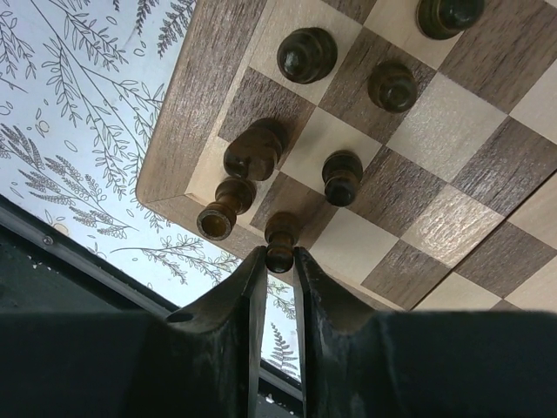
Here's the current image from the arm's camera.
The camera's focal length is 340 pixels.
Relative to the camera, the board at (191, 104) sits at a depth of 5 inches.
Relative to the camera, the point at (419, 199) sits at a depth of 5 inches.
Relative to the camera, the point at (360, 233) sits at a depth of 6 inches.
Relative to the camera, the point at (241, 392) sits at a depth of 3 inches.
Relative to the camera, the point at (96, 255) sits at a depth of 9 inches.
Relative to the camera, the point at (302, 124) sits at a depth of 5 inches.
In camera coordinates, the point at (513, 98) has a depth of 5 inches.
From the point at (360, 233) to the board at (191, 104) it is 4 inches.
